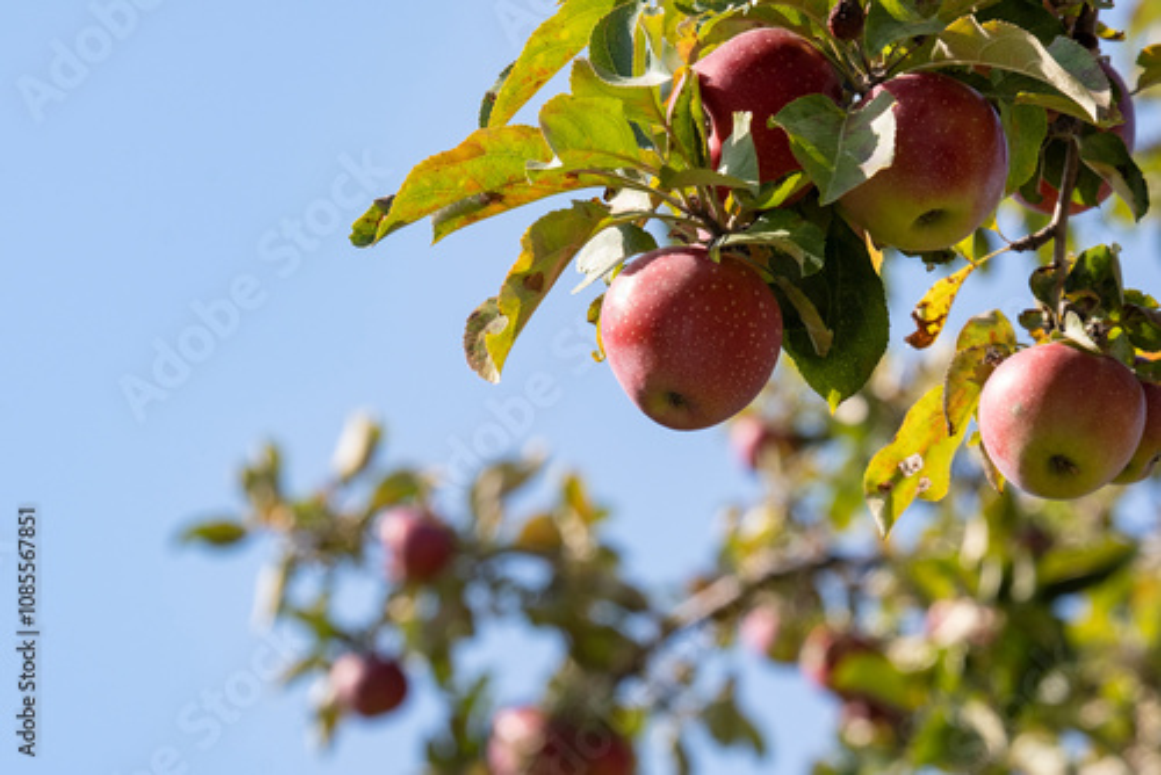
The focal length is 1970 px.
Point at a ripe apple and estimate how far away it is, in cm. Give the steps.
Position in the image: (690, 335)
Endpoints: (625, 268), (751, 400)
Size in the image = √((751 - 625)² + (400 - 268)²) = 182 px
True size ≈ 7.3 cm
Distance from the camera = focal length · true size / size in the image = 1970 · 7.3 / 182 = 79.0 cm
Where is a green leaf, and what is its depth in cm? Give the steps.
Position in the image: (467, 184)
Endpoints: (354, 228), (551, 154)
Size in the image = √((551 - 354)² + (228 - 154)²) = 210 px
True size ≈ 8.5 cm
Distance from the camera = focal length · true size / size in the image = 1970 · 8.5 / 210 = 79.7 cm
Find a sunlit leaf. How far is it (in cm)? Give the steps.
Position in the image: (841, 316)
Endpoints: (832, 409), (844, 223)
Size in the image = √((844 - 832)² + (409 - 223)²) = 186 px
True size ≈ 7.7 cm
Distance from the camera = focal length · true size / size in the image = 1970 · 7.7 / 186 = 81.6 cm
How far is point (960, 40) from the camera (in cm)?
76.4
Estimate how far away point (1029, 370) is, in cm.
80.6
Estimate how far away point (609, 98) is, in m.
0.782
